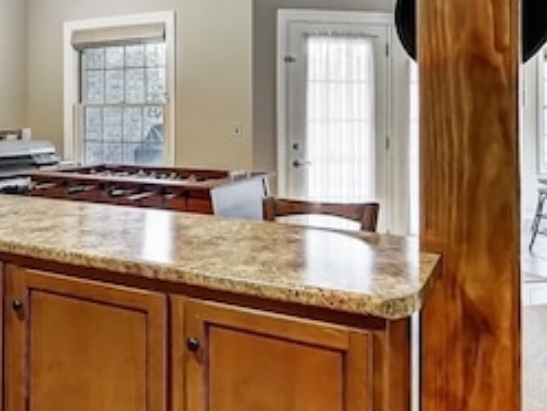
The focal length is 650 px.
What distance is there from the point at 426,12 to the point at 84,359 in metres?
1.20

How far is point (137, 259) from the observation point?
5.10 ft

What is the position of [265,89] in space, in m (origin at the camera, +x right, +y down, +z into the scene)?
(-0.08, -0.95, 5.34)

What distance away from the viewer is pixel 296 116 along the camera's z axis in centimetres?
552

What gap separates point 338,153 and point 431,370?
13.5 feet

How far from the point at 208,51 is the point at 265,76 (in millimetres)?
520

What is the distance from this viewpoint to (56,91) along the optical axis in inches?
229

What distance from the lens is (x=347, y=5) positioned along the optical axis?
561cm

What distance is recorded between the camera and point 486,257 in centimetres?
167

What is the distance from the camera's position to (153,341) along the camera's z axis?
157 centimetres

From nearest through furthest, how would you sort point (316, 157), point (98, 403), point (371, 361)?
1. point (371, 361)
2. point (98, 403)
3. point (316, 157)

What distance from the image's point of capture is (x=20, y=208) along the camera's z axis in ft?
7.27

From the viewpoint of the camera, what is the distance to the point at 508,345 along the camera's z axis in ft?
5.52

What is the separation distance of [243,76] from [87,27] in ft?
5.30

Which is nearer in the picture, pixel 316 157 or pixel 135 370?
pixel 135 370

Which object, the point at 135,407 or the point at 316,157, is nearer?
the point at 135,407

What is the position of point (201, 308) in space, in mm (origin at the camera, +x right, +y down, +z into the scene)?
(-171, 227, 1517)

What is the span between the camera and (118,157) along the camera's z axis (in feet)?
19.3

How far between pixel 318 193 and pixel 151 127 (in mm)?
1544

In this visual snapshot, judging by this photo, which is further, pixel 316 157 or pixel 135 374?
pixel 316 157

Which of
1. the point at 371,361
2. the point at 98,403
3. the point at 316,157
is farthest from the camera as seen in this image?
the point at 316,157

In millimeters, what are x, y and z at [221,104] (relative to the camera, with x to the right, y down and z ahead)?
(-442, -836, 5392)

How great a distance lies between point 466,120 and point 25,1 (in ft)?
17.5
